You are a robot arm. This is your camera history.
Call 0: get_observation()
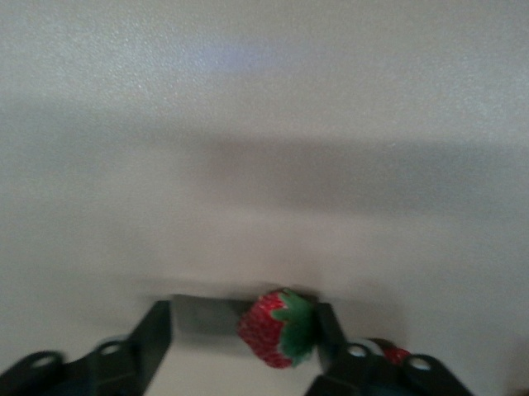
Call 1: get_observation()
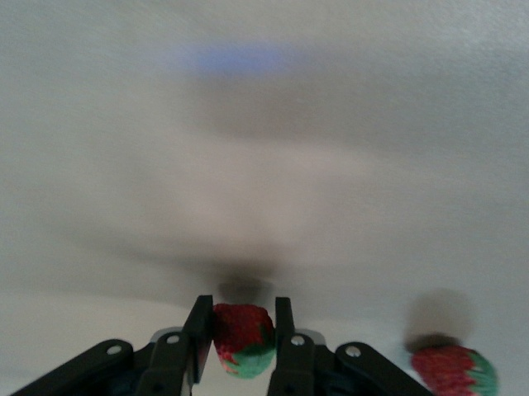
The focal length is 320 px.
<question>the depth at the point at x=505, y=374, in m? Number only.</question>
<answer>0.189</answer>
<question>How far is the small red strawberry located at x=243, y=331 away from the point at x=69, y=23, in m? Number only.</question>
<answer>0.136</answer>
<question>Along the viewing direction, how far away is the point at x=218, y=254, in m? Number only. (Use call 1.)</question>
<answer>0.155</answer>
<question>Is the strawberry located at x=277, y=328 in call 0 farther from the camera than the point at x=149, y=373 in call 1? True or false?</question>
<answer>True.</answer>
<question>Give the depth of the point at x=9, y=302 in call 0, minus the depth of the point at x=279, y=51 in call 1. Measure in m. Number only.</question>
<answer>0.045</answer>
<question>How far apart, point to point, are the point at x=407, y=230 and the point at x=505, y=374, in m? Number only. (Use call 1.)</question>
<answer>0.127</answer>
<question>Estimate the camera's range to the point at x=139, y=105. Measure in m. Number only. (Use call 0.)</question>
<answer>0.131</answer>
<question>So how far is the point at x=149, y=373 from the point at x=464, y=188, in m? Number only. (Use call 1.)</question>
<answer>0.137</answer>
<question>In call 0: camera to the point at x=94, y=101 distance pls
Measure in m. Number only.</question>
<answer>0.131</answer>
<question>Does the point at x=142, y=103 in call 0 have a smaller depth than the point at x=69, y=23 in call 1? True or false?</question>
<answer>False.</answer>
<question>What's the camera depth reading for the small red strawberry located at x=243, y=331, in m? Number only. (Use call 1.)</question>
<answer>0.139</answer>
